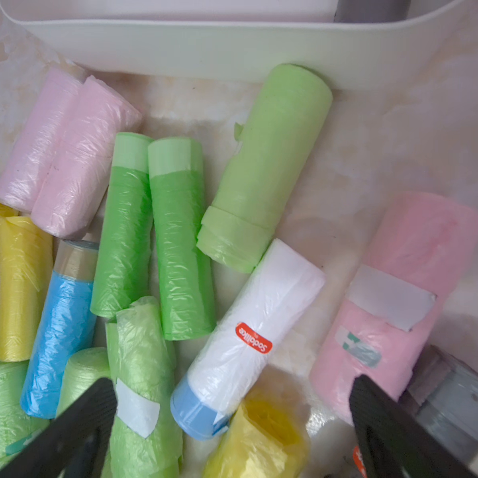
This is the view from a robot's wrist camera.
Out of the pink roll at (399, 290) and the yellow roll at (259, 439), the one further from the camera is the yellow roll.
In real life, the pink roll at (399, 290) is about five inches long.
